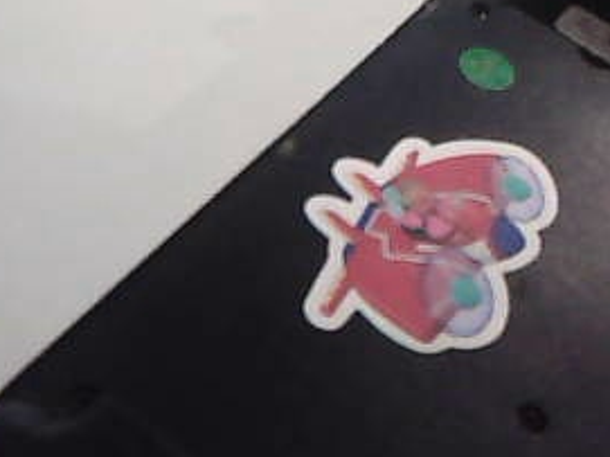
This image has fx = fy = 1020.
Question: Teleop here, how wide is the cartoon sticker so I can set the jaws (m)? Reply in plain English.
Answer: That'd be about 0.034 metres.

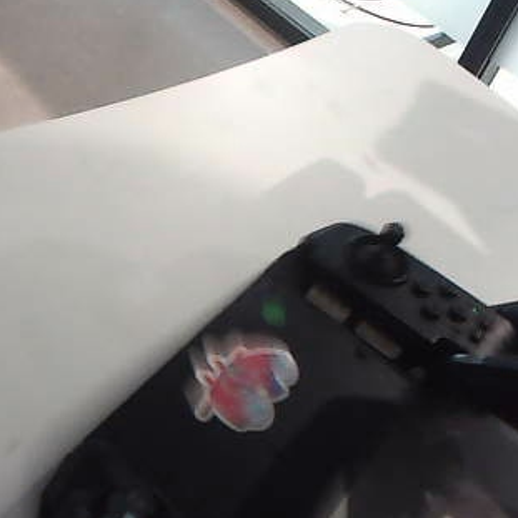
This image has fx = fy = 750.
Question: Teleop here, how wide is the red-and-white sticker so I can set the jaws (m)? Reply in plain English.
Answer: That'd be about 0.043 metres.

